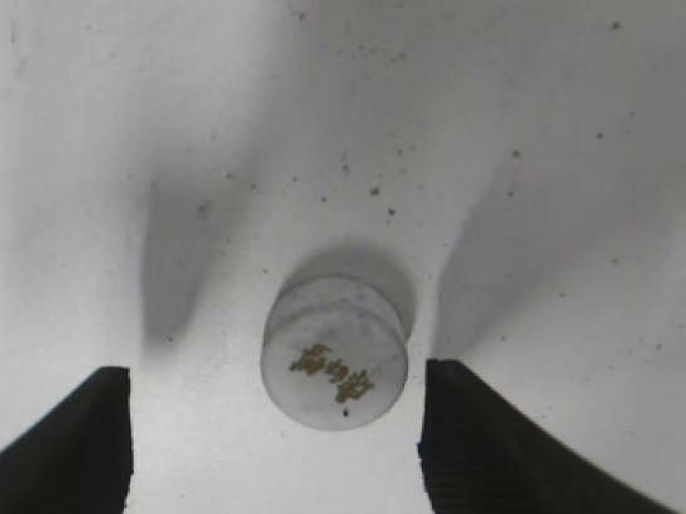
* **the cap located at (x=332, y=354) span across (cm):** 2.6
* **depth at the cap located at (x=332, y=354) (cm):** 11.2
